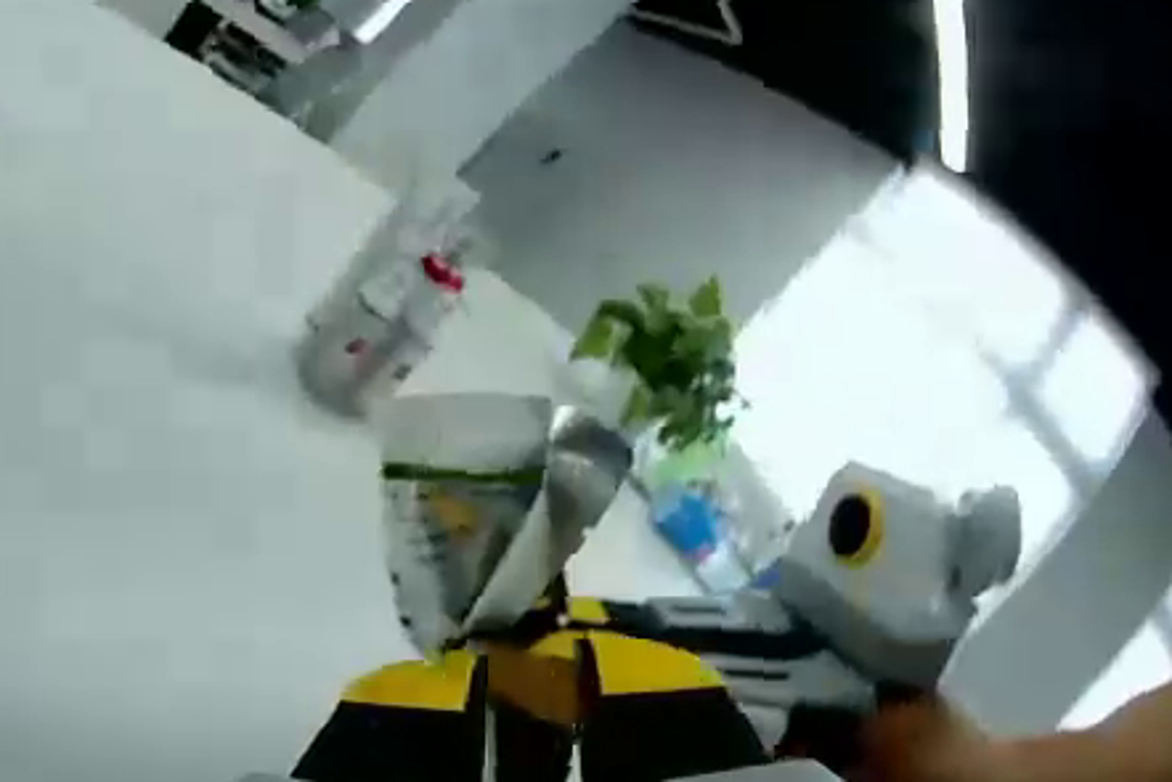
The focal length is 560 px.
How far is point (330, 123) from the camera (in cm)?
259.0
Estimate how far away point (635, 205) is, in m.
3.033
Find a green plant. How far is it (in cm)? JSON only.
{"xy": [677, 345], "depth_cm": 106.3}
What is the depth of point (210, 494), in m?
0.261
